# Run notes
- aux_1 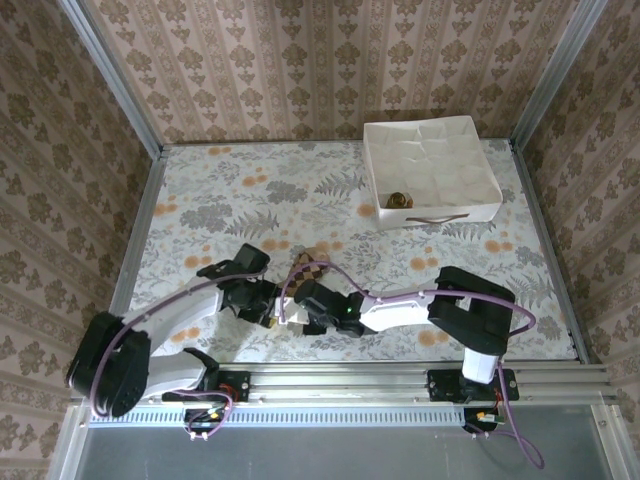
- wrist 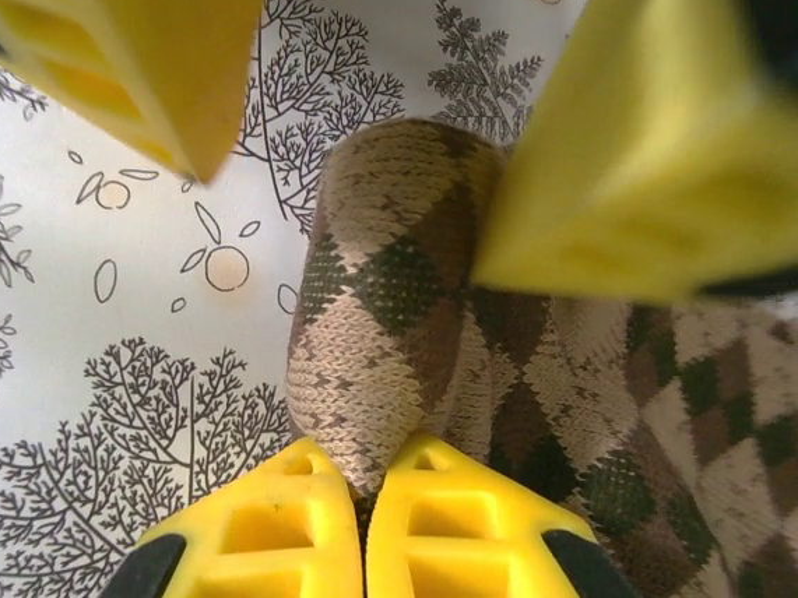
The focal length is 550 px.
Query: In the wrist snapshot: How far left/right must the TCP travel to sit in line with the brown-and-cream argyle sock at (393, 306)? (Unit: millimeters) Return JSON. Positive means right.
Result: {"right_mm": 4}
